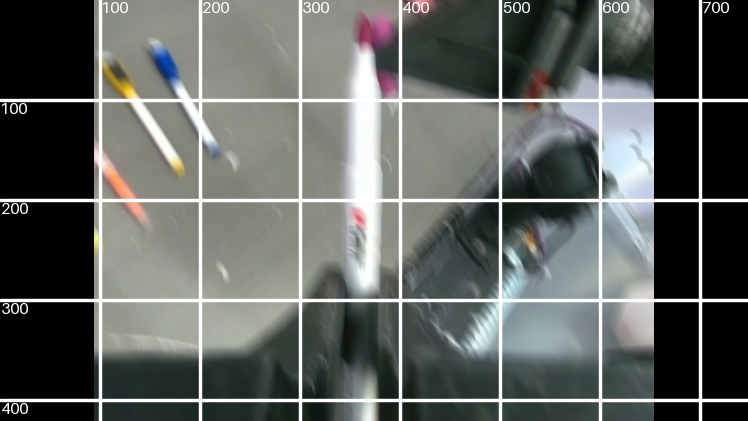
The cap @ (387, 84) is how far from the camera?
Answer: 257mm
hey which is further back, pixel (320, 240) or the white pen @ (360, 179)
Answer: pixel (320, 240)
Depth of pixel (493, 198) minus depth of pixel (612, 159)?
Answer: 105mm
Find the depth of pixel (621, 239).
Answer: 777mm
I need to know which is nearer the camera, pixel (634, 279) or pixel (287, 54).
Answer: pixel (287, 54)
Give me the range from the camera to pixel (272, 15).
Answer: 504mm
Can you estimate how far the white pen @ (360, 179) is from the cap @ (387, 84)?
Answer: 157mm
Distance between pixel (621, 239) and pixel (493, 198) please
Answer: 336mm
